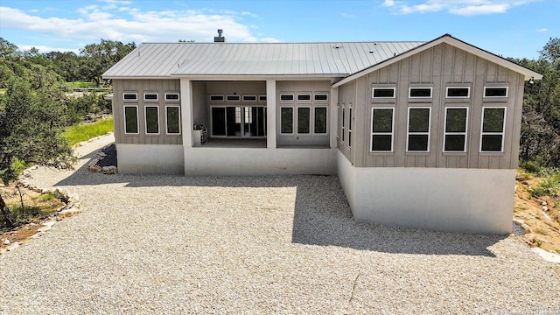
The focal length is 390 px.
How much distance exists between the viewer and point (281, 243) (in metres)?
8.69

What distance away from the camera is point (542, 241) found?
1031 cm

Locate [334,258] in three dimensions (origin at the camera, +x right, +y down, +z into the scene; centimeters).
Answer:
(111, 205, 797)

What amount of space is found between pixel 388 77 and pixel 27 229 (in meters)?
9.80

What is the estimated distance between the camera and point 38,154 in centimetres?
1015

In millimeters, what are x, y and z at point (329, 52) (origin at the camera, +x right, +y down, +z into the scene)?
(2226, -4747, 17672)

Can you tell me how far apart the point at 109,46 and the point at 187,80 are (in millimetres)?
44095

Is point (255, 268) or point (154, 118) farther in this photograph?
point (154, 118)

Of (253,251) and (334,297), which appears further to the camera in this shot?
(253,251)

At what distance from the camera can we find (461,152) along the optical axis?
989cm

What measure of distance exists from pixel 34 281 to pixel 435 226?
906 centimetres

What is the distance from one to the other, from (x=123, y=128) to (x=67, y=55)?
74806 millimetres

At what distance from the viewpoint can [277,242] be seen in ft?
28.6

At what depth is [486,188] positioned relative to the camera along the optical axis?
996 cm

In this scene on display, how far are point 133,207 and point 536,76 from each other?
430 inches

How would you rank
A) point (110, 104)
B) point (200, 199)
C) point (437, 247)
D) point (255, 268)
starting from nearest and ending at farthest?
point (255, 268)
point (437, 247)
point (200, 199)
point (110, 104)

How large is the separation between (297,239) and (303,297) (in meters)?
2.56

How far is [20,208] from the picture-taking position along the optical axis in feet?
38.2

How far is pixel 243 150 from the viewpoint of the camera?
48.6 ft

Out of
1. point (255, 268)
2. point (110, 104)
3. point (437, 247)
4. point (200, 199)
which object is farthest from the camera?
point (110, 104)

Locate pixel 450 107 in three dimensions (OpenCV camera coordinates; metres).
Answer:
(4.25, -1.26, 9.81)

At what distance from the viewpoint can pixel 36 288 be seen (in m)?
6.72
